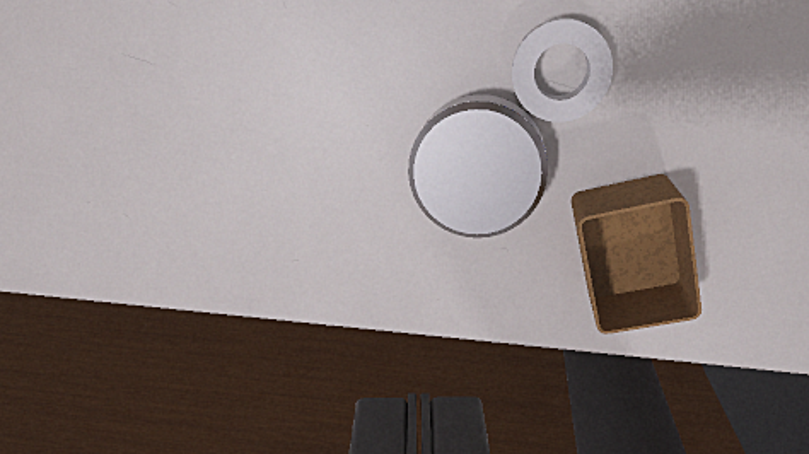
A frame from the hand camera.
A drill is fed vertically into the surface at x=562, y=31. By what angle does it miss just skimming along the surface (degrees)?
roughly 90 deg

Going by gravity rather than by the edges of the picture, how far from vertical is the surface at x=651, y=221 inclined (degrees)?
roughly 90 deg

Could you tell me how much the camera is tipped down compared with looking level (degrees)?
roughly 69 deg

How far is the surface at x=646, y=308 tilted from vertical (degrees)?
roughly 0 deg

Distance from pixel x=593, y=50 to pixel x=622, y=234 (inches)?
roughly 4.8 in

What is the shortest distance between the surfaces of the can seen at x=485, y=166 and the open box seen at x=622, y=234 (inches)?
roughly 0.9 in

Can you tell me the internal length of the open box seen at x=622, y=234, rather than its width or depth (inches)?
roughly 2.9 in

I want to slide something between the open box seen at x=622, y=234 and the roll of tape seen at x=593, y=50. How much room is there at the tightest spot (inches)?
roughly 2.0 in

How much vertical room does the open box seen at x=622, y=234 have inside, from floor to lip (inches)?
roughly 2.0 in

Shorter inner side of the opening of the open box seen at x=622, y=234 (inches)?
roughly 2.3 in

